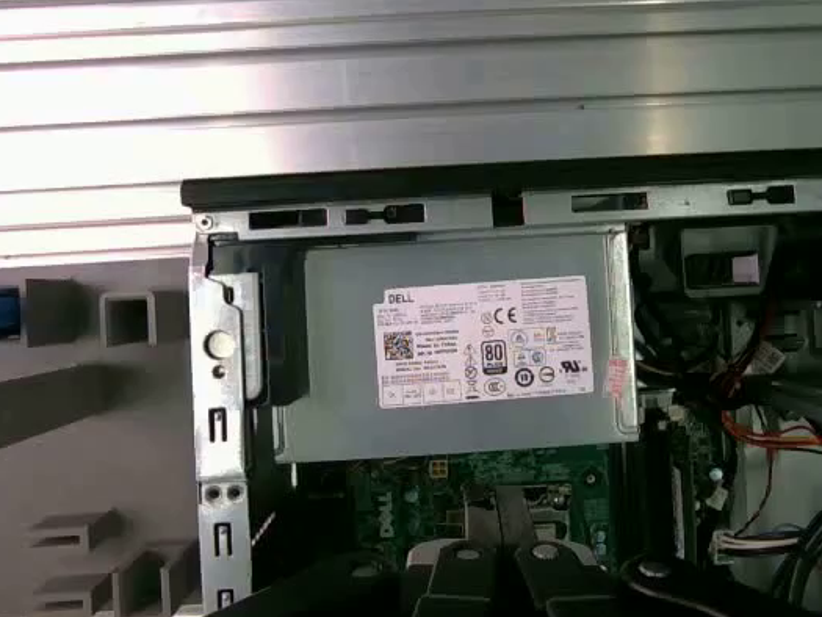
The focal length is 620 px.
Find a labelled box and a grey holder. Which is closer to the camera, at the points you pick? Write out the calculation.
Labelled box: at (459, 345), depth ≈ 22.2 cm
Grey holder: at (52, 418), depth ≈ 32.4 cm
Depths: 22.2 < 32.4
Answer: labelled box
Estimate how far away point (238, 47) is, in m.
0.384
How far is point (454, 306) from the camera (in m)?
0.222
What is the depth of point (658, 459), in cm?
35.0
